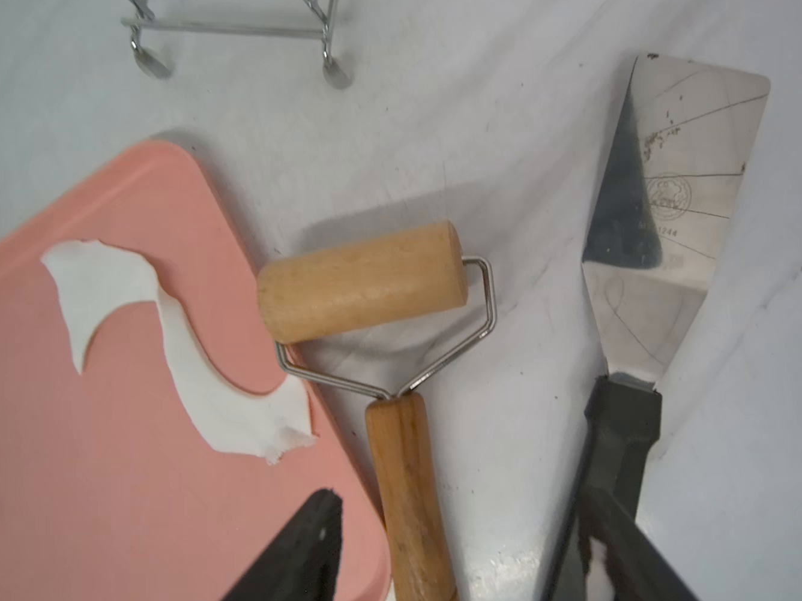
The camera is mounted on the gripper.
The gripper needs to line up with the wooden rolling pin @ (361, 281); what side-to-side move does that take?
A: right by 5 centimetres B: left by 5 centimetres
-> B
How should I move, left or right, to get my gripper in line with the spatula @ (679, 190)?
A: right B: left
-> A
Depth to the wooden rolling pin @ (361, 281), please.
A: 18 centimetres B: 30 centimetres
-> A
What's the remaining forward stroke to the spatula @ (679, 190)?
A: 26 centimetres B: 14 centimetres
-> B
